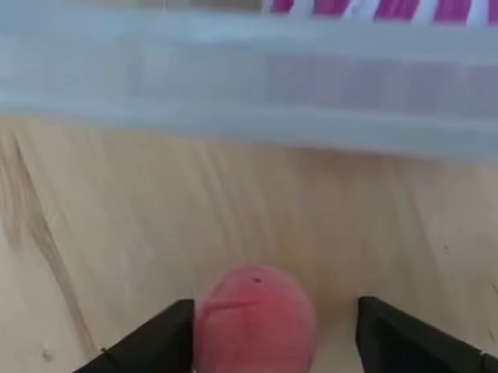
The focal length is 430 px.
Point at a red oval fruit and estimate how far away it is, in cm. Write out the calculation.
Pixel: (253, 325)
Opposite edges: (195, 333), (314, 333)
Span in pixels = 314 - 195 = 119 px
Physical span ≈ 2.5 cm
Distance = focal length * physical span / span in pixels = 430 * 2.5 / 119 = 9.0 cm
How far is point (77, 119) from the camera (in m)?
0.119
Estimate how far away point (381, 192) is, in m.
0.106
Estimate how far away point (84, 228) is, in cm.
12.0
